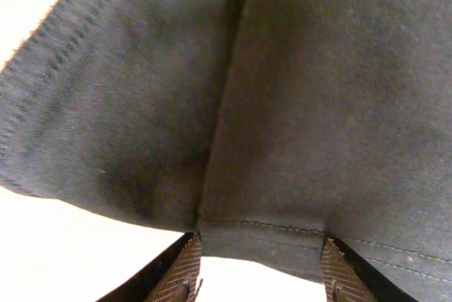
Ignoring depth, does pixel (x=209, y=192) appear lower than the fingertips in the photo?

no

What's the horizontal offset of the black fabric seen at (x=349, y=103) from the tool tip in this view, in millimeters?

right by 32 millimeters

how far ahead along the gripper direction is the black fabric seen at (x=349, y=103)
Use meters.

~0.026 meters

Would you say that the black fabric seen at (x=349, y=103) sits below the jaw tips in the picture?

no

